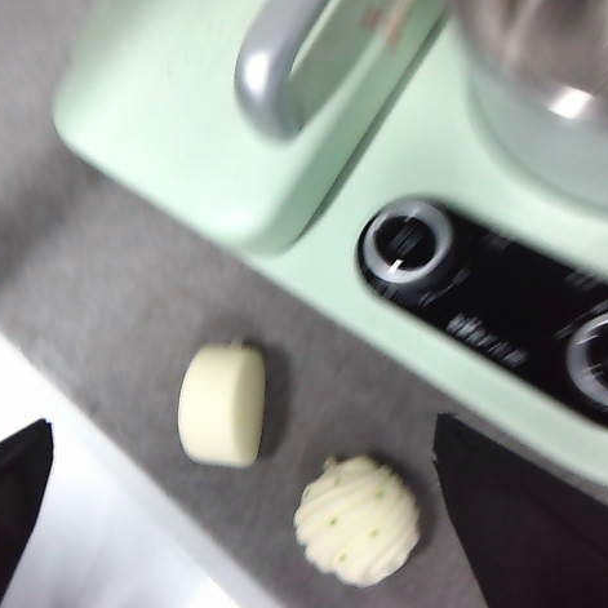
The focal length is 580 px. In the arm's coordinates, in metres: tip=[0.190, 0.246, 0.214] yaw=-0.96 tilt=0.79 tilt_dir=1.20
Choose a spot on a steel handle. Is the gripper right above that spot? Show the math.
Steel handle: pixel (273, 43)
Spot straight below the gripper: (432, 448)
Offset right in the image ≈ -0.023 m
Offset up in the image ≈ 0.148 m
Image right, in the arm's axes = (cos(yaw), sin(yaw)) = (cos(-0.96), sin(-0.96)) = (0.574, -0.819)
Image up, in the arm's axes = (-sin(yaw), cos(yaw)) = (0.819, 0.574)
Move = offset right * image right + offset up * image up = -0.023 * (0.574, -0.819) + 0.148 * (0.819, 0.574) = (0.108, 0.104) m
New position = tip + move = (0.190, 0.246) + (0.108, 0.104) = (0.298, 0.350) m
Distance to move = sqrt(0.108^2 + 0.104^2) = 0.150 m
Lined up (within 0.02 m)? 0.150 >= 0.02, so no
